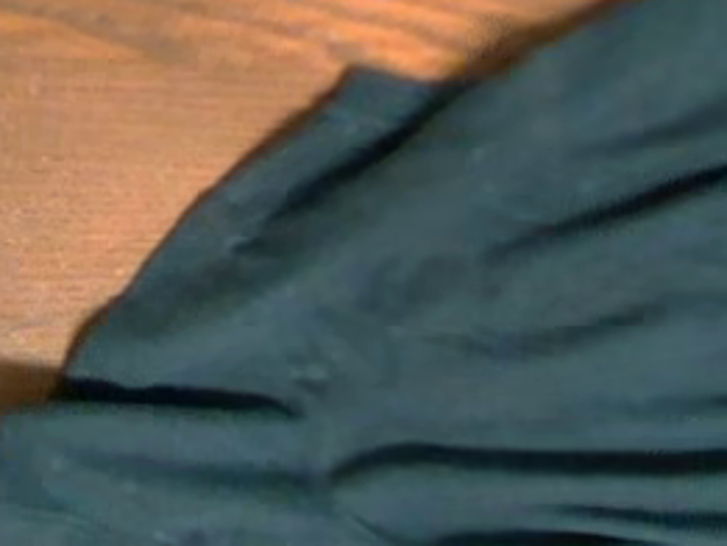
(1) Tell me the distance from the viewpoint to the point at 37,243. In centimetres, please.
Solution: 32.6 centimetres
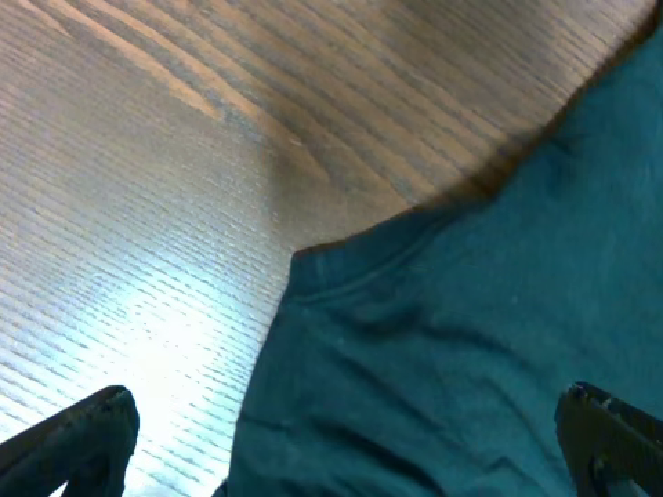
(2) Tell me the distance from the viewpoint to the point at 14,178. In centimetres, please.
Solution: 21.0 centimetres
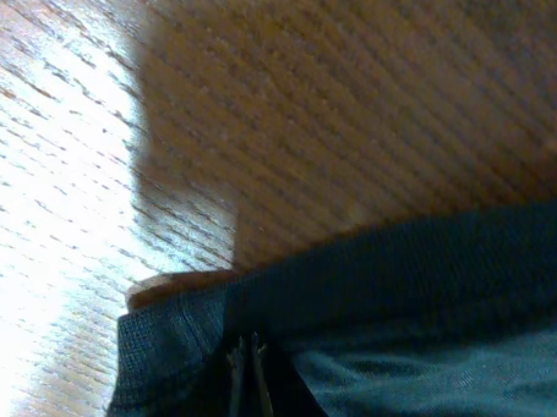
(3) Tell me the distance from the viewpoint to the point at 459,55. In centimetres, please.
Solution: 6.7 centimetres
